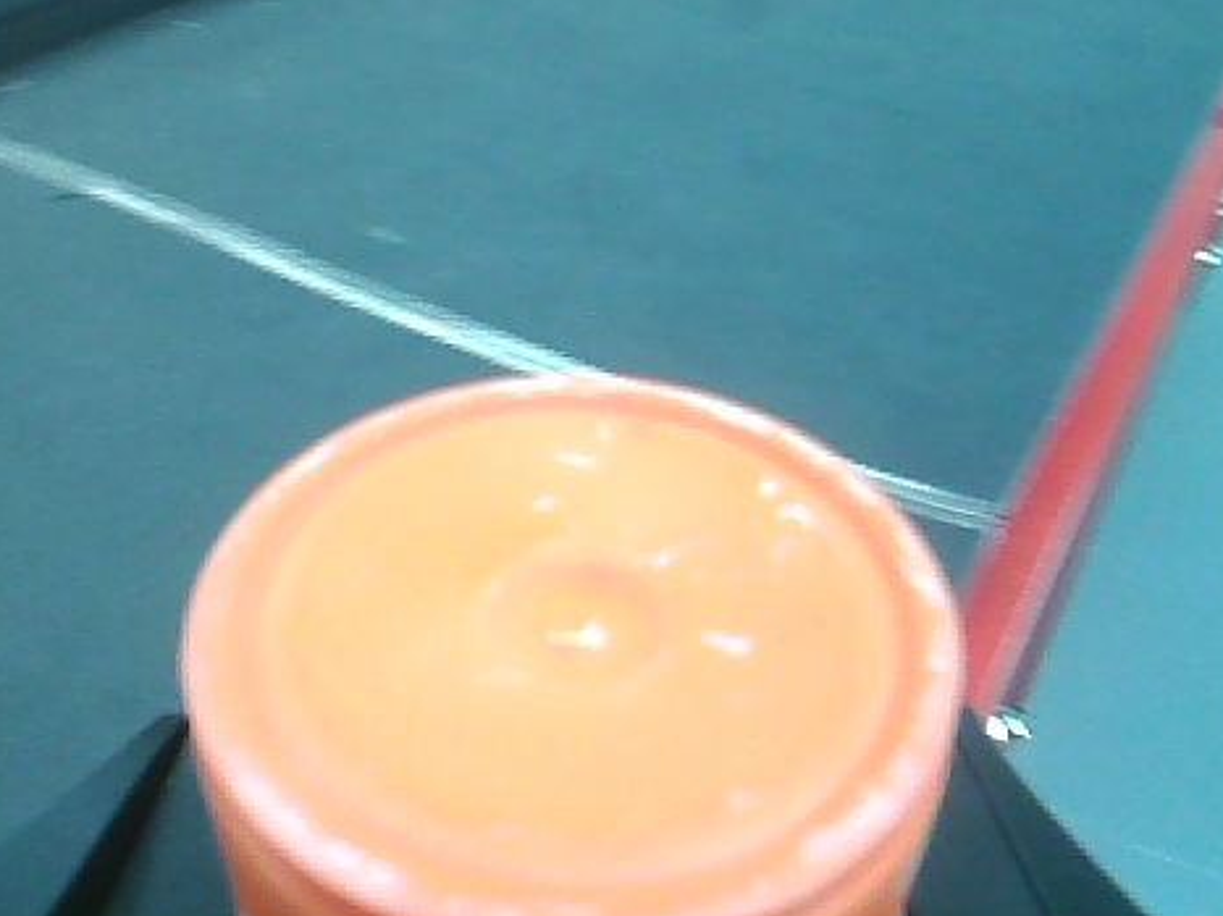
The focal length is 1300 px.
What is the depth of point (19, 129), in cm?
95.9
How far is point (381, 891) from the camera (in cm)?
7.4
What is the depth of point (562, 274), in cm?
81.8
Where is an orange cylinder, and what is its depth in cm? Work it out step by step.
Location: (568, 639)
Edges: (195, 745), (951, 745)
Size in pixels = 951 − 195 = 756 px
Actual size ≈ 4.7 cm
Distance = focal length × actual size ÷ size in pixels = 1300 × 4.7 ÷ 756 = 8.1 cm
